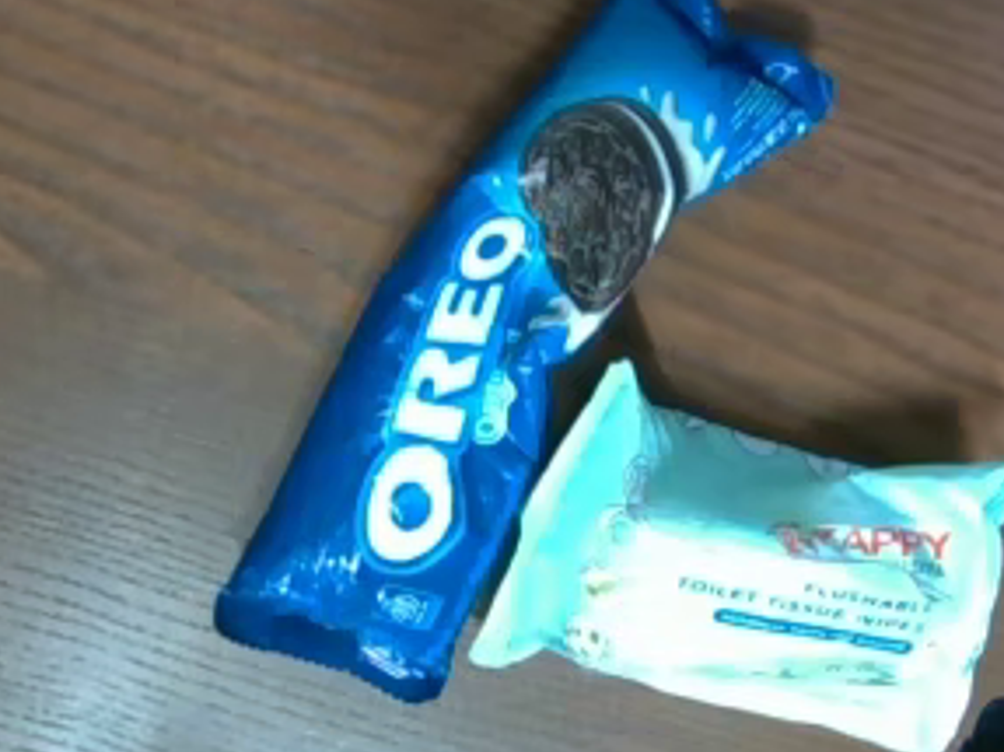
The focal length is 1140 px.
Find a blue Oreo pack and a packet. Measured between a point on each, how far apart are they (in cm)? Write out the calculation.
Blue Oreo pack: pixel (673, 99), depth ≈ 26.2 cm
Packet: pixel (760, 578), depth ≈ 26.1 cm
Gap in the image plane ≈ 11.2 cm
Depth gap = 26.2 - 26.1 = 0.1 cm
Distance = sqrt(gap in the image plane^2 + depth gap^2) = sqrt(11.2^2 + 0.1^2) = 11.2 cm
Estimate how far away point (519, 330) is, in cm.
26.5
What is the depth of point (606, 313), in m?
0.270
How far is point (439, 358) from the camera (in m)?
0.267
